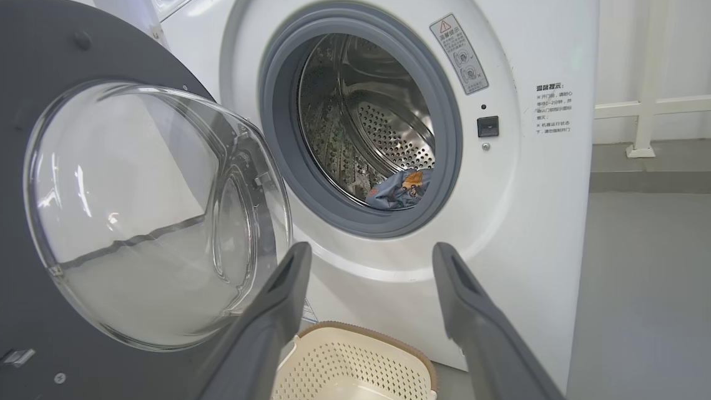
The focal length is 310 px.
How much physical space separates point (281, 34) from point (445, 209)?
1.025ft

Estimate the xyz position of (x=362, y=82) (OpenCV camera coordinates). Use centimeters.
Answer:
(1.7, -26.2, 68.1)

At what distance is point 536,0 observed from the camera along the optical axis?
237mm

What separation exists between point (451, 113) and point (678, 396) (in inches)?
21.12

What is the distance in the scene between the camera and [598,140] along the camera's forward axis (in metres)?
0.936

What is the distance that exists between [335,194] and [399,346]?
273mm

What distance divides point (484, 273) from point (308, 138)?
14.47 inches

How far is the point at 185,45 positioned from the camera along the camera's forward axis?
476 mm

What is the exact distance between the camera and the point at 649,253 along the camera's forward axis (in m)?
0.662

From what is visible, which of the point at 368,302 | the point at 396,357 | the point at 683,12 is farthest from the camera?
the point at 683,12

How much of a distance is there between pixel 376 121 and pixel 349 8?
1.288 feet

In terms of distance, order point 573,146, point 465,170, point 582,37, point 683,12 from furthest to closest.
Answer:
point 683,12 → point 465,170 → point 573,146 → point 582,37

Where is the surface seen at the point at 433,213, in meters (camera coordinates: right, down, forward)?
(0.107, 0.019, 0.412)

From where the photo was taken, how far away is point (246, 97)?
1.580ft

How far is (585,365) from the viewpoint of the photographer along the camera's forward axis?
18.98 inches

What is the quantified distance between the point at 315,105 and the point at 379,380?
0.523 metres

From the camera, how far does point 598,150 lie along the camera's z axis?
36.55 inches

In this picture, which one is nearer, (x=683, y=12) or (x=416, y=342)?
(x=416, y=342)

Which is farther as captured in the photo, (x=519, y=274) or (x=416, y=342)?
(x=416, y=342)

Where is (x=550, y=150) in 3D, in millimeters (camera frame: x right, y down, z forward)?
(187, -47, 284)

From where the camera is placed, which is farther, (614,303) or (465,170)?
(614,303)

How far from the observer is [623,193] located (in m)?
0.871

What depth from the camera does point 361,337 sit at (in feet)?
1.700
